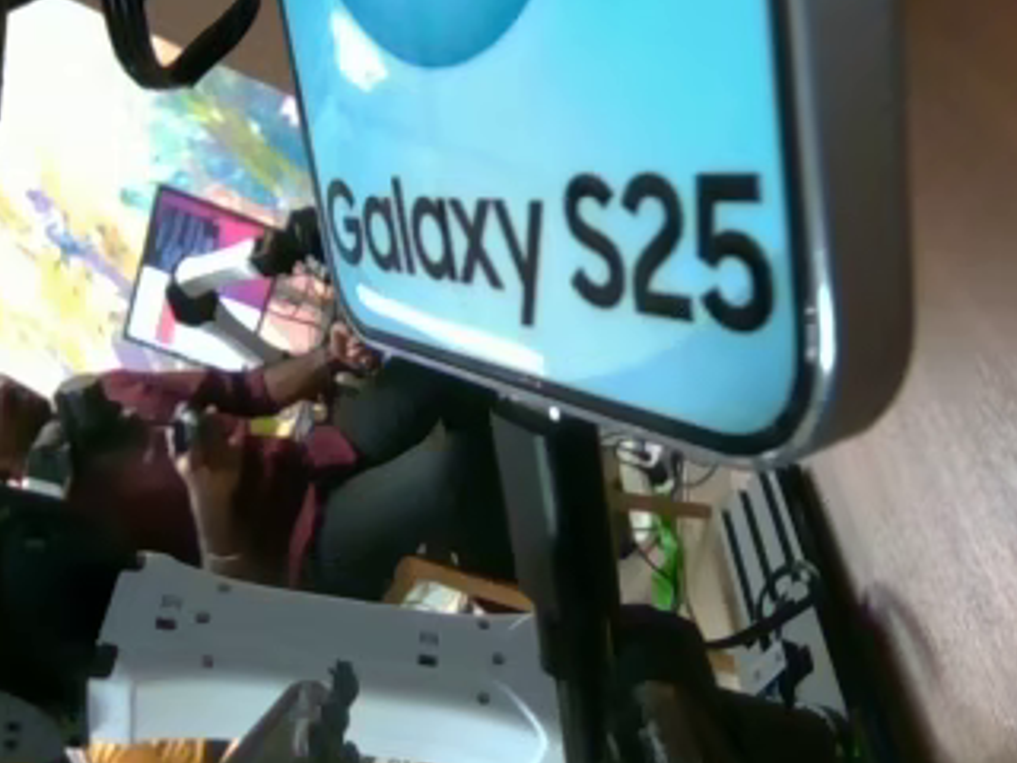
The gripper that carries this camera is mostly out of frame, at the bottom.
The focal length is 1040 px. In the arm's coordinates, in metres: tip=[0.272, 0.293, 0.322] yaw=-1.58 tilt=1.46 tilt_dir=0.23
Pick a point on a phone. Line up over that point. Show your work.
Phone: pixel (532, 77)
Where the gripper would land: right of the picture
Error right in the picture: about 0.056 m, after correcting for the viewing angle (in raw pixels, the point is left of the landing spot)
Error up in the picture: about 0.013 m
Picture right, in the arm's axes = (cos(yaw), sin(yaw)) = (cos(-1.58), sin(-1.58)) = (-0.009, -1.000)
Picture up, in the arm's axes = (-sin(yaw), cos(yaw)) = (1.000, -0.009)
Move = error right * picture right + error up * picture up = 0.056 * (-0.009, -1.000) + 0.013 * (1.000, -0.009) = (0.012, -0.056) m
Goal = tip + move = (0.272, 0.293) + (0.012, -0.056) = (0.284, 0.237) m
Length of the move = sqrt(0.012^2 + (-0.056)^2) = 0.057 m
Lined up before the move (within 0.02 m)? 0.057 >= 0.02, so no
